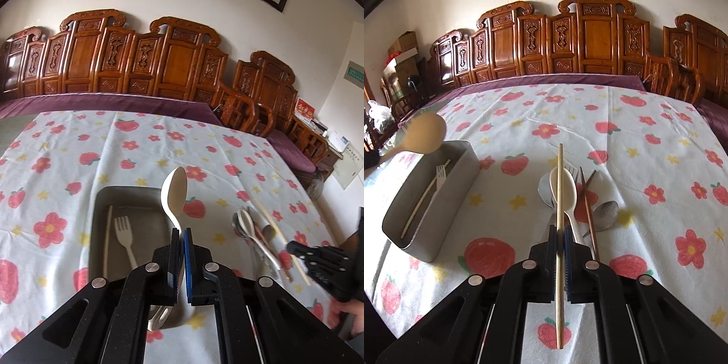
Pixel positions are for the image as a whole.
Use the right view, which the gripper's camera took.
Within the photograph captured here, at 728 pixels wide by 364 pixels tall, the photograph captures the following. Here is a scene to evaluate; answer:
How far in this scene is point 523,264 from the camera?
0.078 metres

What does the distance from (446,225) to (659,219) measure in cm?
30.0

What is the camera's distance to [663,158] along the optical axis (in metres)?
0.256

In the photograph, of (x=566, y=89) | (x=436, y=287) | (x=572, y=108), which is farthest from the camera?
(x=566, y=89)

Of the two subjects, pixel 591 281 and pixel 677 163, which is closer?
pixel 591 281

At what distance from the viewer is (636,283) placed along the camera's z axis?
0.059 meters

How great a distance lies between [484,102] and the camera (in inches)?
21.11

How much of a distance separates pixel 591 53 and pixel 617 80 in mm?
287

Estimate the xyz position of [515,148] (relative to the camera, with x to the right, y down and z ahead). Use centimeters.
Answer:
(-5.8, -6.4, 32.3)

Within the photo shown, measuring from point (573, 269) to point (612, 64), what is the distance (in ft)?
4.023

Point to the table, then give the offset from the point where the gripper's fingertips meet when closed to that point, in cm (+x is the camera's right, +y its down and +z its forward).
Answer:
[659,157], offset (18.9, -8.8, 13.2)

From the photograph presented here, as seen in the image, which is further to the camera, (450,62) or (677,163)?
(450,62)

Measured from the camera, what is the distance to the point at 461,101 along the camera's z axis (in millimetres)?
619

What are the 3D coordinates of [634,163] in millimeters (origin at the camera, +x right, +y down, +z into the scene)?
(146, -33, 258)

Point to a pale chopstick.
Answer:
(559, 224)

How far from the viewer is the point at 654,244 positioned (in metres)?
0.169

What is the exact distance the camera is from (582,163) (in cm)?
27.2

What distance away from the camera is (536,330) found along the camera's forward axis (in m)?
0.130

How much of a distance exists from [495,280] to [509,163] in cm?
24.2
